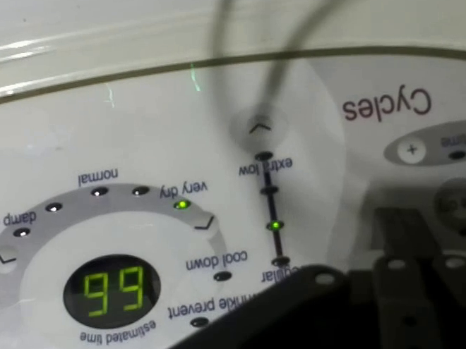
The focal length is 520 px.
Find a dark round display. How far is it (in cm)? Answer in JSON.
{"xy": [114, 287], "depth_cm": 18.1}
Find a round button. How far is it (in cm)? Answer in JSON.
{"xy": [411, 148], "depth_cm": 18.6}
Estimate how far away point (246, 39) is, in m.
0.19
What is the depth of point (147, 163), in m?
0.19
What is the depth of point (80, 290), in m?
0.18
